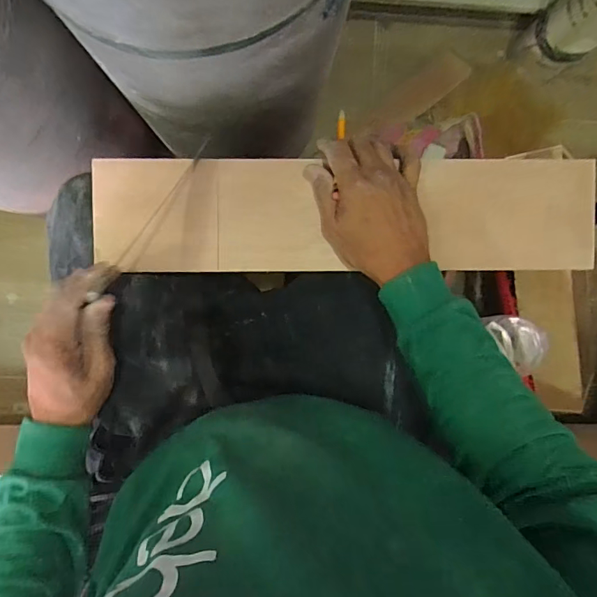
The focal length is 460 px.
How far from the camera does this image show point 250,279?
0.542 metres

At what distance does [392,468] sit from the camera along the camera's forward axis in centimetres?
35.7

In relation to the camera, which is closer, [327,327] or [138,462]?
[138,462]

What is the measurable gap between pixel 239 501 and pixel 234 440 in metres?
0.080

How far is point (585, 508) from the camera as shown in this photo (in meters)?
0.328

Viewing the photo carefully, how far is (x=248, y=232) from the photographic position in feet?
1.626

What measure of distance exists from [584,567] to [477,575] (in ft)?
0.294

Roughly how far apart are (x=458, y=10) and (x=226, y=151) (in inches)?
24.45

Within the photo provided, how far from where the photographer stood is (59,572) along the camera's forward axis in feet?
1.308

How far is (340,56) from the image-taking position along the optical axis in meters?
1.038

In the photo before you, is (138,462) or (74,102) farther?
(74,102)

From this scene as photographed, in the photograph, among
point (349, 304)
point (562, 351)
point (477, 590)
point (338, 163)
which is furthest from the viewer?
point (562, 351)

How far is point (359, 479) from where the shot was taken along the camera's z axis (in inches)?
13.34

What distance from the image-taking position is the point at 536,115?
1.030 metres

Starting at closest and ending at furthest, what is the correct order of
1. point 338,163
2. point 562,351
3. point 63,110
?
point 338,163 < point 63,110 < point 562,351

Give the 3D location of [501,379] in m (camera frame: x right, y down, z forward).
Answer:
(0.179, 0.072, 0.403)

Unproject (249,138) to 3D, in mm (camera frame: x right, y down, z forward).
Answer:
(-85, -276, 795)

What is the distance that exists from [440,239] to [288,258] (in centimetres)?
16.6

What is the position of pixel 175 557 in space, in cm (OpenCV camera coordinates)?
(-7.7, 16.3, 28.7)

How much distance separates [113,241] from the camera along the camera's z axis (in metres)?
0.488

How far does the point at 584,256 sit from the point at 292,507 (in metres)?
0.417

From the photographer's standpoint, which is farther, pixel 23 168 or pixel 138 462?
pixel 23 168

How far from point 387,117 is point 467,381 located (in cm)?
78.6
